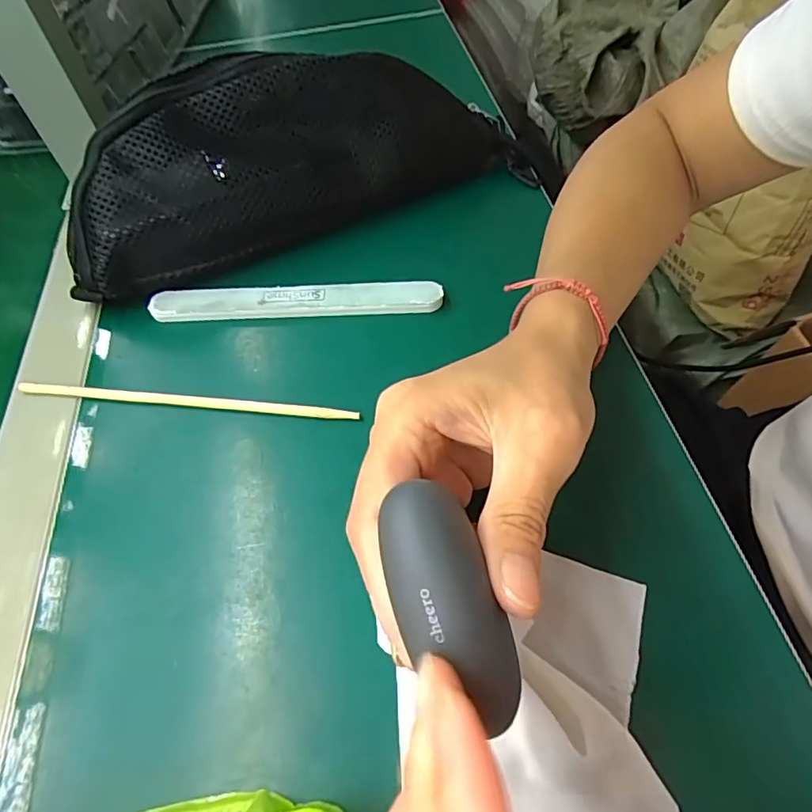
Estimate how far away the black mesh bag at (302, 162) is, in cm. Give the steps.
Edge pixels: (67, 253), (505, 126)
Real size ≈ 28.7 cm
Size in the image = √((505 - 67)² + (253 - 126)²) = 456 px
Focal length ≈ 520 px
Distance = focal length · real size / size in the image = 520 · 28.7 / 456 = 32.7 cm
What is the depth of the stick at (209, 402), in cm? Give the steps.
Edge pixels: (17, 387), (360, 415)
Real size ≈ 18.4 cm
Size in the image = √((360 - 17)² + (415 - 387)²) = 344 px
Distance = focal length · real size / size in the image = 520 · 18.4 / 344 = 27.8 cm
